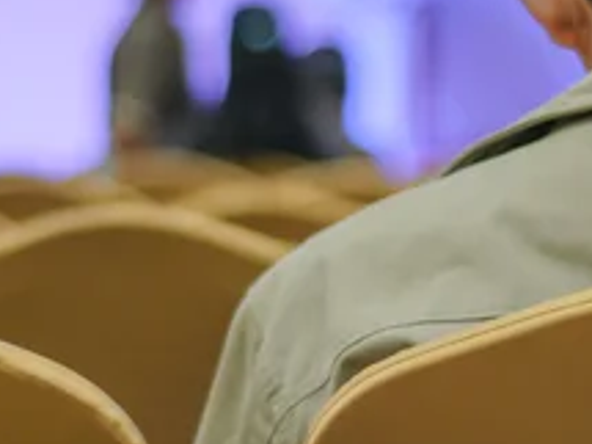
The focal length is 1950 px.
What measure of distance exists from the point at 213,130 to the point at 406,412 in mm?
4514

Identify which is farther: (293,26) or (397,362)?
(293,26)

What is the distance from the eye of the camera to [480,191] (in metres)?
1.14

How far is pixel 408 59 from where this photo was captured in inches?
317

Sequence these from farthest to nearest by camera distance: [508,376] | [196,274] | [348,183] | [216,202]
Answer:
[348,183] > [216,202] > [196,274] > [508,376]

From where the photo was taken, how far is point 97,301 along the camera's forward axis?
5.37 feet

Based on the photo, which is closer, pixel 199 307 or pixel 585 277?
pixel 585 277

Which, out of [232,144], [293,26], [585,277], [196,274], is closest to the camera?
[585,277]

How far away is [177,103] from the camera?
19.0 ft

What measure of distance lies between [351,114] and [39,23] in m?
1.35

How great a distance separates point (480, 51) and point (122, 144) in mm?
2817

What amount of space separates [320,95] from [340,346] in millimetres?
5503

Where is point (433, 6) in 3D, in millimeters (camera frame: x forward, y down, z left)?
(8154, -903, -577)

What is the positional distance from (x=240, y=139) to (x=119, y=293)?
11.9 ft

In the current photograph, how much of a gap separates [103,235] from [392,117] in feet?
21.2

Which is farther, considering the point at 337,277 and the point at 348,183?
the point at 348,183

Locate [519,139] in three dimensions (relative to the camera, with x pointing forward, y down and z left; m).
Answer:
(1.23, -0.05, -0.14)

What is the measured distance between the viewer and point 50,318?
64.4 inches

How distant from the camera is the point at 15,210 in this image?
9.73 ft

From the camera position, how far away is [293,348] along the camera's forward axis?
113 cm

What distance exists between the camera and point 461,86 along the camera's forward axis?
827 centimetres

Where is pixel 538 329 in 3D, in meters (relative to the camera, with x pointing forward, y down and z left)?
(0.83, 0.05, -0.10)

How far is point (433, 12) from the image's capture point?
815 cm
